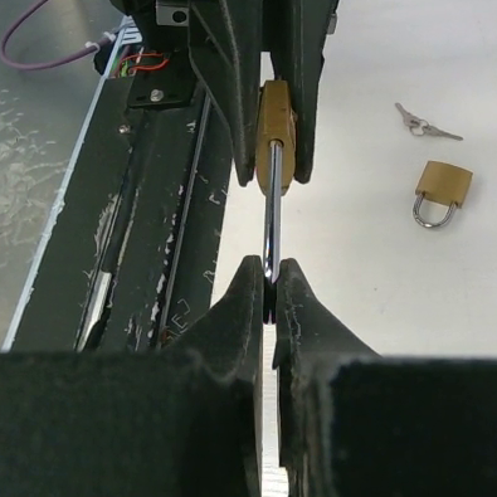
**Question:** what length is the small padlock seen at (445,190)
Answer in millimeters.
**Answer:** Approximately 54 mm.

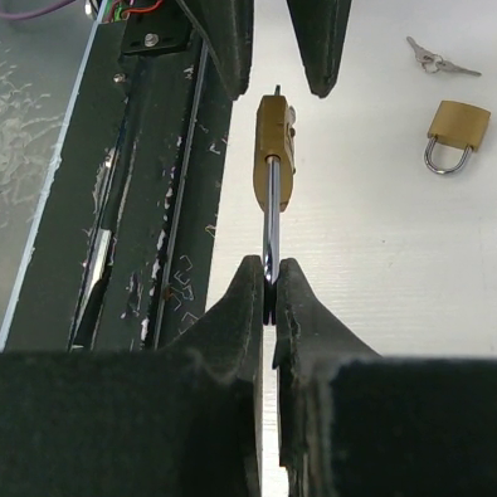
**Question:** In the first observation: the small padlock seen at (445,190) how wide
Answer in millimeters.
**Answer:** Approximately 37 mm.

